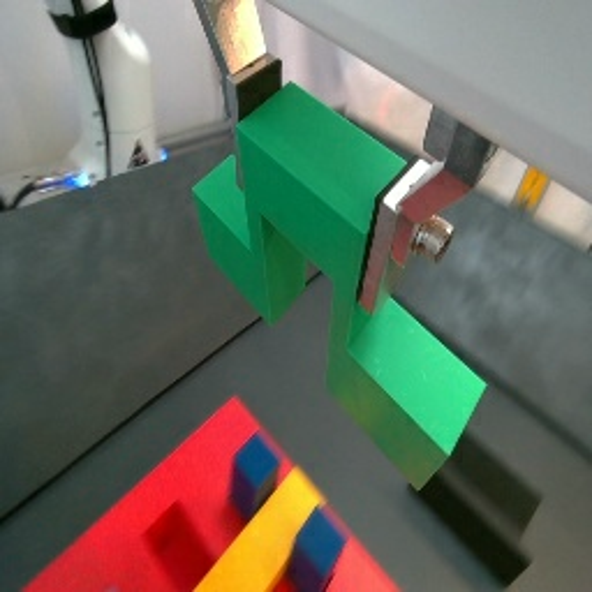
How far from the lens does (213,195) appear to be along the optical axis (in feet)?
0.668

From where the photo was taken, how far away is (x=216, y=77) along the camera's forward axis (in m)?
1.016

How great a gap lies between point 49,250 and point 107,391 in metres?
0.130

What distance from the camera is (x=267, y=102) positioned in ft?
0.469

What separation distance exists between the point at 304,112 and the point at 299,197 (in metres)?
0.030

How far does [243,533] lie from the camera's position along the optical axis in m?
0.293

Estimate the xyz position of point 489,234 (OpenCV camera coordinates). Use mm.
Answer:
(337, -81, 605)

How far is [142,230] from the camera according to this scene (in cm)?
44.9

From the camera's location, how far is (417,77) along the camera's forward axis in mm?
68

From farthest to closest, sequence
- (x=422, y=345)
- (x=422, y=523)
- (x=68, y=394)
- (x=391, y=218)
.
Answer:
(x=422, y=523), (x=68, y=394), (x=422, y=345), (x=391, y=218)

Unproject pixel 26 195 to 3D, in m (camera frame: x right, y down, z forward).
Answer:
(-0.441, -0.130, 0.602)

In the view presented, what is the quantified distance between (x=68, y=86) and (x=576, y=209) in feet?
3.162

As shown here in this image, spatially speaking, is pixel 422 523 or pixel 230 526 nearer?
pixel 230 526

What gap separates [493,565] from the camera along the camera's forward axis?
0.381 metres

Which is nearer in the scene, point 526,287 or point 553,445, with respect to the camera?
point 553,445

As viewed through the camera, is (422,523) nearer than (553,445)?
Yes

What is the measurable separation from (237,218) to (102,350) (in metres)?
0.292

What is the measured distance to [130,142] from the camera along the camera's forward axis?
1.861ft

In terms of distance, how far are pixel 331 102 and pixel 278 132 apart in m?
0.766

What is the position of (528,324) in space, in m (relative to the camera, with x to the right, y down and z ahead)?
(0.373, 0.031, 0.559)

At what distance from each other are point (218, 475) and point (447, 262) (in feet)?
1.547

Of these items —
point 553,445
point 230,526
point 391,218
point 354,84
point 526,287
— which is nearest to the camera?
point 391,218

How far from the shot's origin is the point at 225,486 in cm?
34.3
